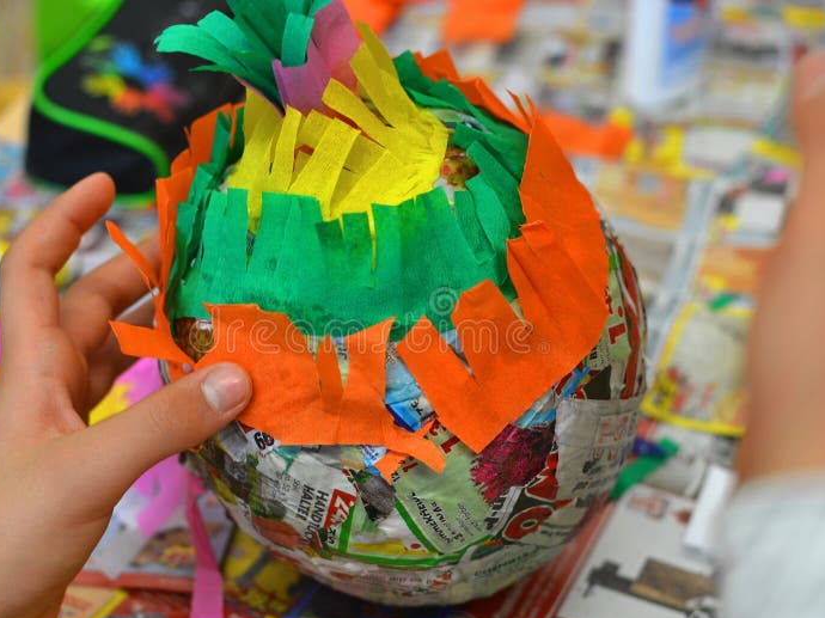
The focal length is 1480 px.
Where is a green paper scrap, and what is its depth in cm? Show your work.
Pixel: (642, 469)
Edge pixels: (609, 496), (674, 442)
Apparent span = √((674 - 609)² + (496 - 442)²) = 85 px
Physical span ≈ 3.9 cm
Depth = focal length × physical span / apparent span = 1480 × 3.9 / 85 = 67.9 cm
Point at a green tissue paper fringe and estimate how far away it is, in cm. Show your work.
Pixel: (347, 249)
Edge pixels: (171, 274), (519, 199)
Apparent span = √((519 - 171)² + (274 - 199)²) = 356 px
Physical span ≈ 12.3 cm
Depth = focal length × physical span / apparent span = 1480 × 12.3 / 356 = 51.1 cm
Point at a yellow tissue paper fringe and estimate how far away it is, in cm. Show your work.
Pixel: (344, 148)
Edge pixels: (232, 175), (440, 122)
Apparent span = √((440 - 232)² + (175 - 122)²) = 215 px
Physical span ≈ 7.6 cm
Depth = focal length × physical span / apparent span = 1480 × 7.6 / 215 = 52.3 cm
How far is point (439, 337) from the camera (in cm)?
50.4
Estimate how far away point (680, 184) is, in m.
0.868
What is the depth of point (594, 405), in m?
0.529
